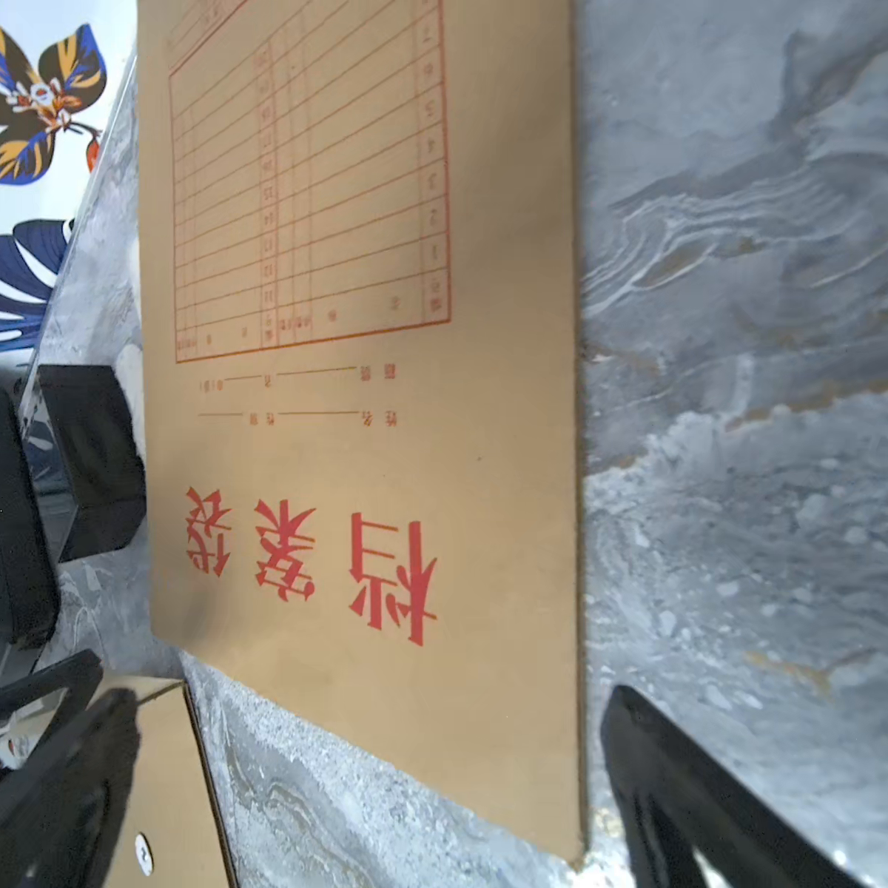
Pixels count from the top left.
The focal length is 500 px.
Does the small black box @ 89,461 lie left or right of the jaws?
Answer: To line up with the small black box @ 89,461, the gripper must shift left.
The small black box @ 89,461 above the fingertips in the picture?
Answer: Yes.
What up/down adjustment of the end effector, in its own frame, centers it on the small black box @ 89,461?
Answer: In gripper coordinates, the vertical correction needed to align with the small black box @ 89,461 is 61 mm down.
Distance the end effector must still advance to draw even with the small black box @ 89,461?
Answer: The approach-axis offset between the TCP and the small black box @ 89,461 is 200 mm.
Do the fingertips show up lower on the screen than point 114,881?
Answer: No.
